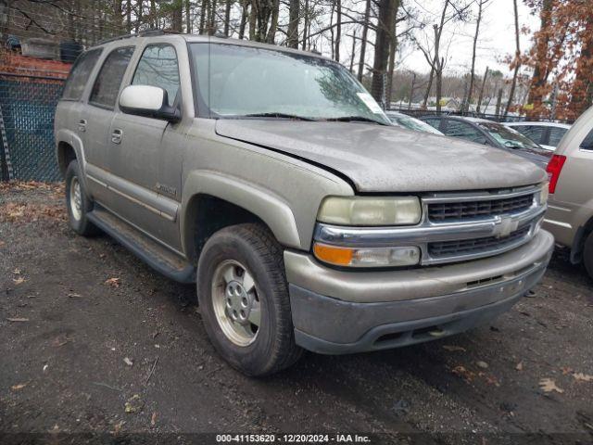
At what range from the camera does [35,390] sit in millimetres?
2574

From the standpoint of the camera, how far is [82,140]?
460 cm

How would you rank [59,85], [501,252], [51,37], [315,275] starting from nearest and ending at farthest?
[315,275] < [501,252] < [59,85] < [51,37]

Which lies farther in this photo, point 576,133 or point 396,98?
point 396,98

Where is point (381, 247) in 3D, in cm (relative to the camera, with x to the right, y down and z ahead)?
(38, 11, 212)

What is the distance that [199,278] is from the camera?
9.66 feet

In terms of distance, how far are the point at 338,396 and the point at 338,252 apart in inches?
39.3

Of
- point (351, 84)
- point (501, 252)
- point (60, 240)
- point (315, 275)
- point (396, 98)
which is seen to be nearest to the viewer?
point (315, 275)

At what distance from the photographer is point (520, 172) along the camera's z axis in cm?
267

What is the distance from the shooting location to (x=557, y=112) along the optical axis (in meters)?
17.9

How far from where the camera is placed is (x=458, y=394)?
2.74m

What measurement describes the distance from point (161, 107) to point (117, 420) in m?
1.83

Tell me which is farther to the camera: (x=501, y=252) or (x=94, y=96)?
(x=94, y=96)

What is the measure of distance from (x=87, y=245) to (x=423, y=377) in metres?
3.75

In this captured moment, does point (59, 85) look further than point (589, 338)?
Yes

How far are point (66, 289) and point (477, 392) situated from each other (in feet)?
10.4

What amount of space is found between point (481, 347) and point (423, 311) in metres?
1.40

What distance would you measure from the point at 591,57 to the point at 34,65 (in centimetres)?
1728

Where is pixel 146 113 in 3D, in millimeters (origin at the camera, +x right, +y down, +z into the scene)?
(-968, -704, 3090)

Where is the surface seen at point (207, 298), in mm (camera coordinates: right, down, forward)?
(-549, 464, 2934)

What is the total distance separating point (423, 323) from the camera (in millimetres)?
2217

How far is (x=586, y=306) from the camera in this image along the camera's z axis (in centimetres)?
421

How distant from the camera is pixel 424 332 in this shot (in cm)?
236
